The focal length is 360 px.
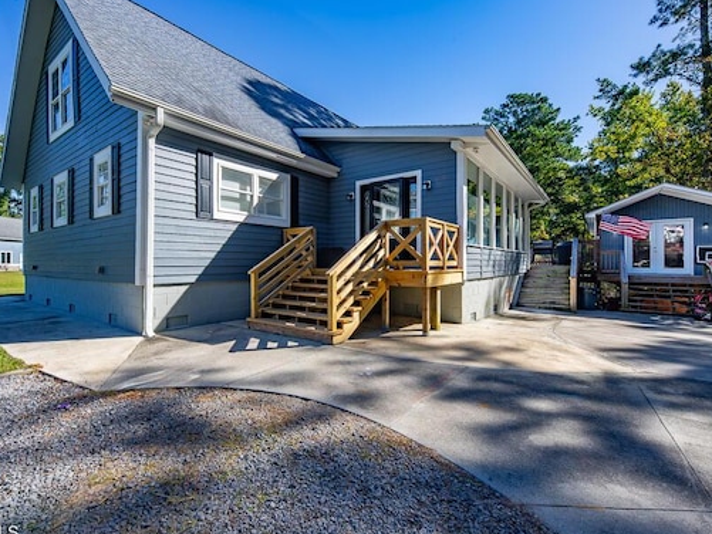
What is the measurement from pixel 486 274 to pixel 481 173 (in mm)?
2528

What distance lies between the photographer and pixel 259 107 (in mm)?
9125

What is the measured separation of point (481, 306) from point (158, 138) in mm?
7712

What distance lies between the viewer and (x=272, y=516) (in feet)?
6.03

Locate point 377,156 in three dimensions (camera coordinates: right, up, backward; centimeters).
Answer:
(50, 272, -875)

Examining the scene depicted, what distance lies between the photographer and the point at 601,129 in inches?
863

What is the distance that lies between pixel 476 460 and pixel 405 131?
675cm

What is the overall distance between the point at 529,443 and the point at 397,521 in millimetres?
1338

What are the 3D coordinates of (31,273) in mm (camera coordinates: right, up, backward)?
(-9869, -171, -10481)

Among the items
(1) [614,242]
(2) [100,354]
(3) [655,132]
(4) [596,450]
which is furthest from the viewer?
(3) [655,132]

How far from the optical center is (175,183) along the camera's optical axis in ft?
21.0

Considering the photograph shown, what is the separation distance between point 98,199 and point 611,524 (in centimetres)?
915

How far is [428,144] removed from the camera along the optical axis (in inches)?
314

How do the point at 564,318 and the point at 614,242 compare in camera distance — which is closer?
the point at 564,318

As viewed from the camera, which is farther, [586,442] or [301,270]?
[301,270]

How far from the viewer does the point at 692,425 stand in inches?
122

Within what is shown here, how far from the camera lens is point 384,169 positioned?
28.4 feet

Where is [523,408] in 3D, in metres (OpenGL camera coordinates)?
(1.48, -1.25, -3.31)

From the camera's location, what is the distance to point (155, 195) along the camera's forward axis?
612 cm

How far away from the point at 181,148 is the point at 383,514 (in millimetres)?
6685

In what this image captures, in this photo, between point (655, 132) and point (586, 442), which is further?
point (655, 132)

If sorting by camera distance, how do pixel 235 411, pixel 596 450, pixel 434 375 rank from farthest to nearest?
pixel 434 375 > pixel 235 411 > pixel 596 450

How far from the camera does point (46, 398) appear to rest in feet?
10.9
